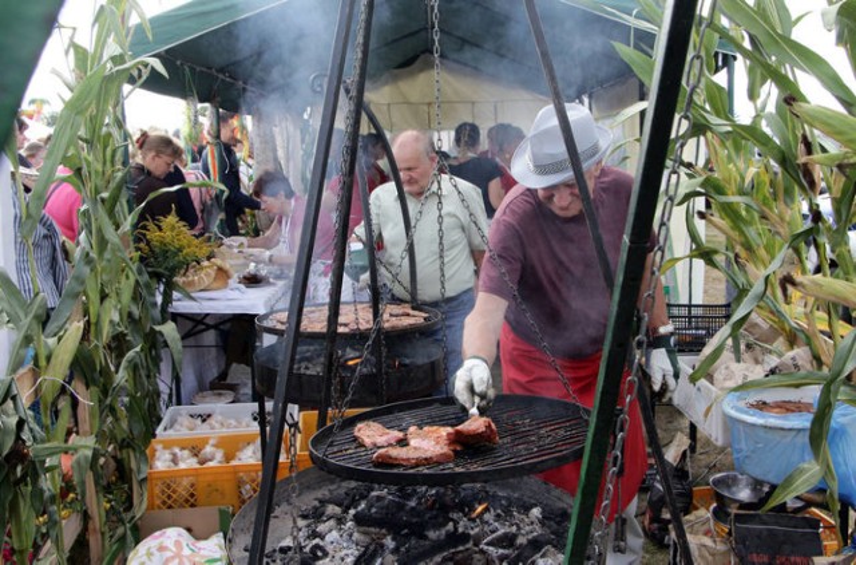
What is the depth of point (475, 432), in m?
2.205
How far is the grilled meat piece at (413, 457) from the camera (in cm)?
209.8
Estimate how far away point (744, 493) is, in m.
3.390
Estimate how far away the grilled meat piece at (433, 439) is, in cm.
226.4
